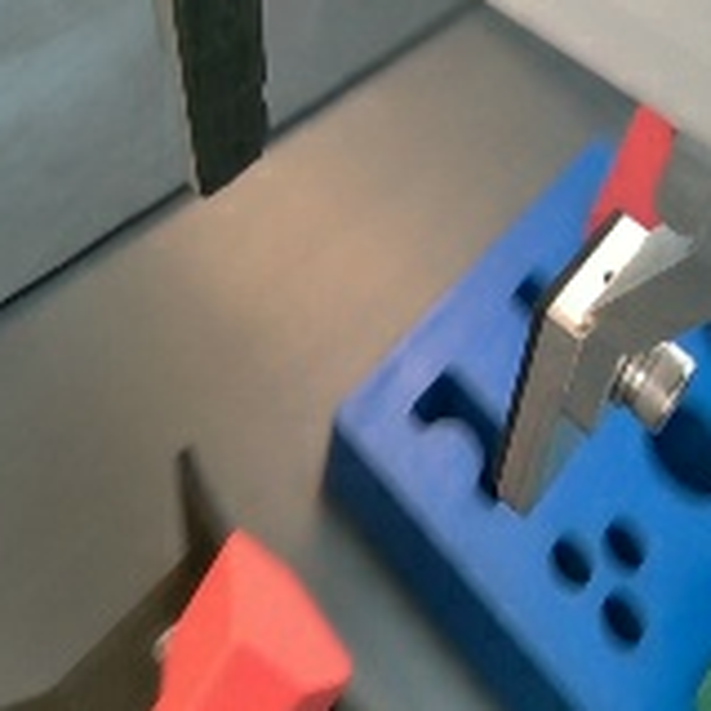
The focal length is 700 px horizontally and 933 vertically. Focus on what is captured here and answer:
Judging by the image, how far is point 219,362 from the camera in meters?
0.374

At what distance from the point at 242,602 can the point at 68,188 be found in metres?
0.244

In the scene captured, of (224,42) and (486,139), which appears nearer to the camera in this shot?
(224,42)

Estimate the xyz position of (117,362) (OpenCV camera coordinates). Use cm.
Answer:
(-12.6, 0.3, 36.4)

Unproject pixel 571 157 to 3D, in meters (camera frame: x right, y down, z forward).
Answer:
(0.151, -0.103, 0.501)

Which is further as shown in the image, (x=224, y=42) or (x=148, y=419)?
(x=148, y=419)

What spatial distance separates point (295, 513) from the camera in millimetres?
339

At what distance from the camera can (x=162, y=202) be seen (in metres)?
0.421

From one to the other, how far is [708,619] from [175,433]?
0.254 meters

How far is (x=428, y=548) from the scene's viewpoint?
0.973 feet

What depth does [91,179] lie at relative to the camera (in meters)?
0.389

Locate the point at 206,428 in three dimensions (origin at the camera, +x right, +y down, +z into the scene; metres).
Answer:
(-0.077, 0.029, 0.354)

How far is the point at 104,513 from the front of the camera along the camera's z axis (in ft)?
1.061

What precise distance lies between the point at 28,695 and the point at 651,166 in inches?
13.45

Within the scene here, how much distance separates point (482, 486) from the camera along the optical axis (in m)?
0.355

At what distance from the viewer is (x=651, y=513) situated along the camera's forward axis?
31.1 centimetres

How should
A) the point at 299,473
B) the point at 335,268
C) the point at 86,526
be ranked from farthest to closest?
the point at 335,268 → the point at 299,473 → the point at 86,526

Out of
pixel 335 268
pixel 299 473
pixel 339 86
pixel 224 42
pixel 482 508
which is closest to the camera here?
pixel 224 42

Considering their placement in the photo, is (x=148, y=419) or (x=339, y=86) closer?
(x=148, y=419)

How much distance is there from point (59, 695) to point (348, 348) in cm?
19.8

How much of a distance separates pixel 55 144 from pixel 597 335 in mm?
347

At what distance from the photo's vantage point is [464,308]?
35.1 centimetres

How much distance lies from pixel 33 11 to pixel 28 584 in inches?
8.96
